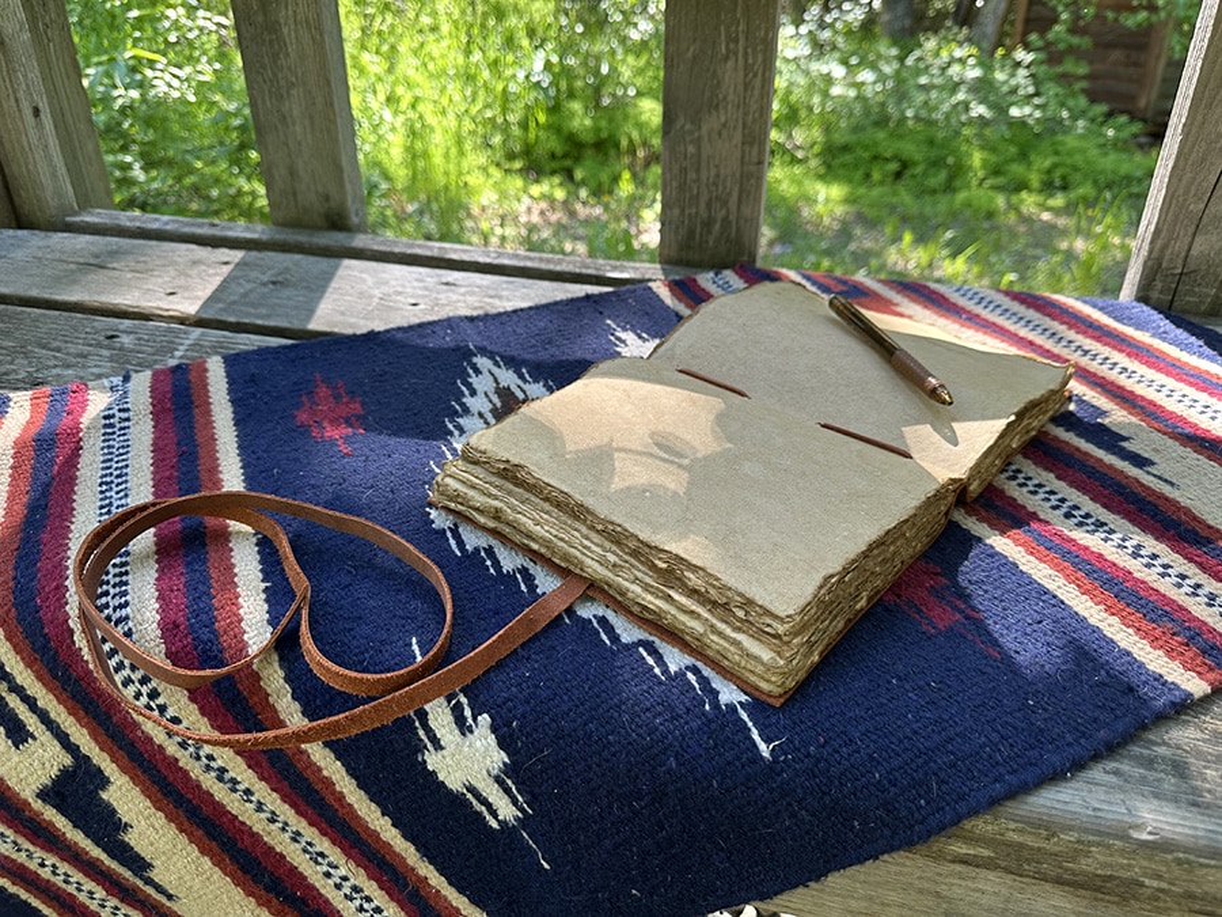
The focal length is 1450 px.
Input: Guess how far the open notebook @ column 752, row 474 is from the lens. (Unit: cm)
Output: It's roughly 63.3 cm from the lens.
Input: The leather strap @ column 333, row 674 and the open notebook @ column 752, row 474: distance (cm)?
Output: About 19.8 cm, straight-line.
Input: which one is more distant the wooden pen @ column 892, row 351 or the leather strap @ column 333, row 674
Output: The wooden pen is farther.
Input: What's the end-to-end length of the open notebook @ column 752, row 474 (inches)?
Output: around 11.0 in
